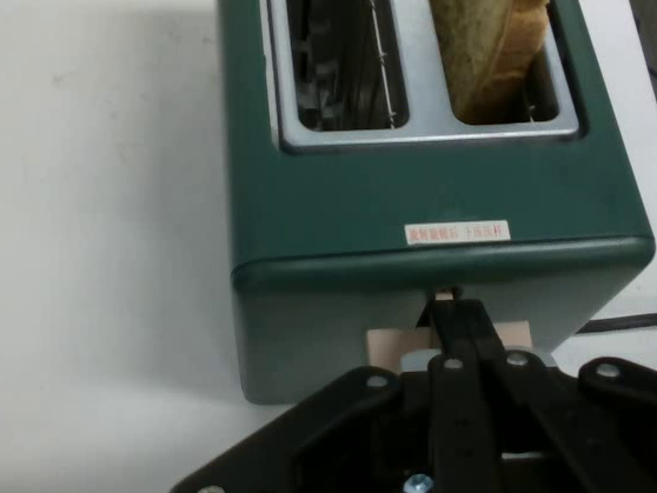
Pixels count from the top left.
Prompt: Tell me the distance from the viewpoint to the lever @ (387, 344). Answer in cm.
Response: I'd say 20.9 centimeters.

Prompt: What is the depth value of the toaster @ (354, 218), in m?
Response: That's 0.200 meters.

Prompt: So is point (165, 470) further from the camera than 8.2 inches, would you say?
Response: Yep.

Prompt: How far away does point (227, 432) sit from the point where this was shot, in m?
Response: The camera is 0.326 meters from point (227, 432).

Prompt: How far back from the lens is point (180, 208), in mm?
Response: Looks like 375 millimeters.

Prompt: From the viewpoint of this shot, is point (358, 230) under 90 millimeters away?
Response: Nope.

